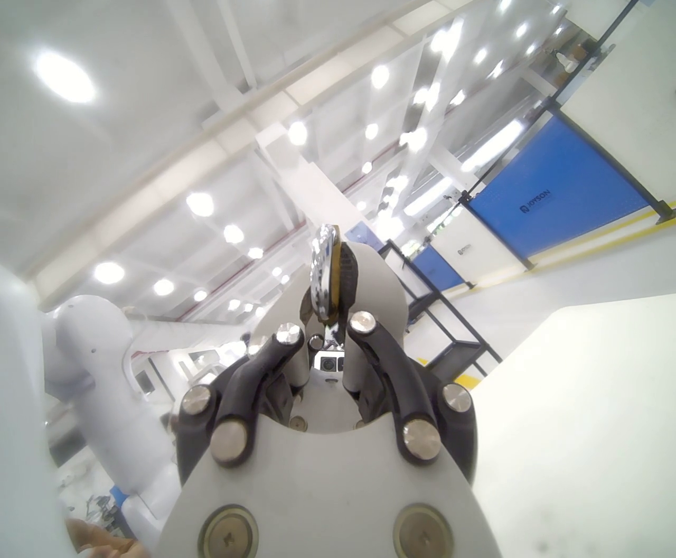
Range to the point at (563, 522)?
222 millimeters.
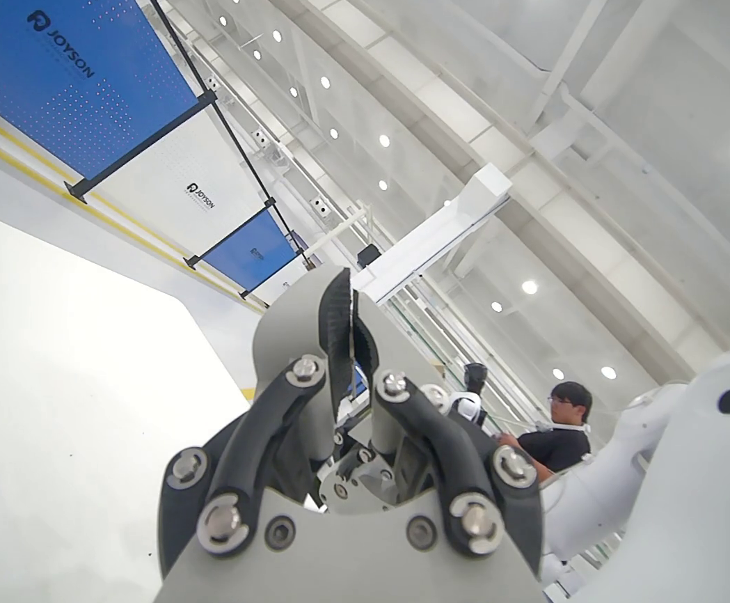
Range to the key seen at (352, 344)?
134 millimeters.
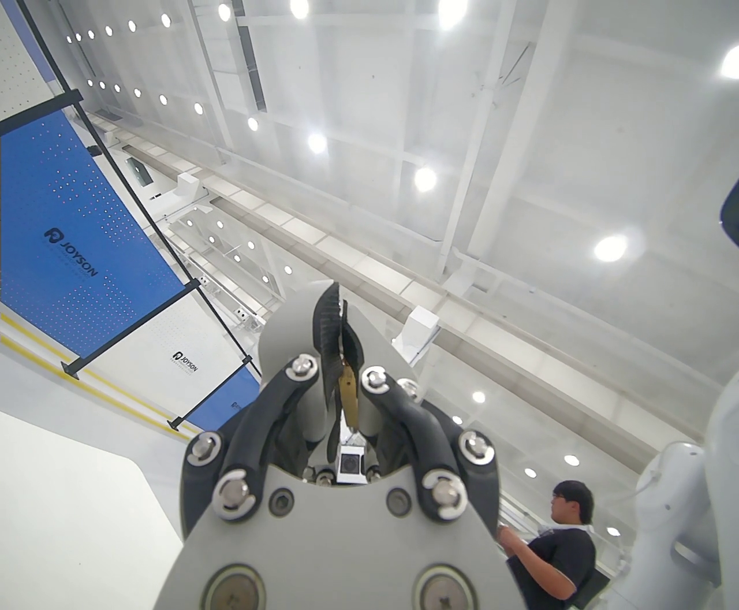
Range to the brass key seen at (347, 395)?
132 millimeters.
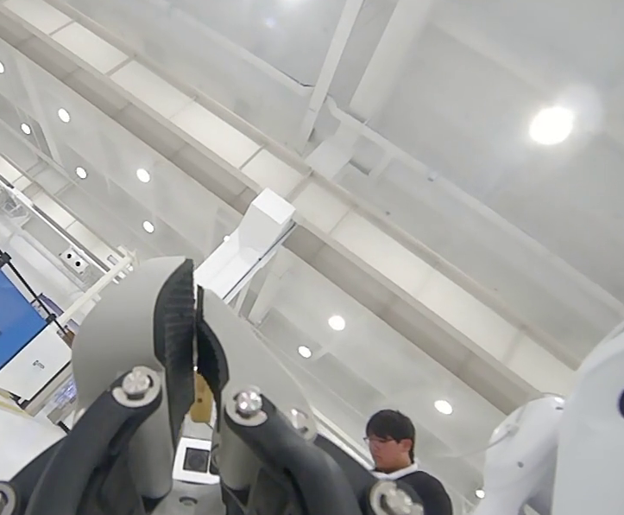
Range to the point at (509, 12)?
3493 millimeters.
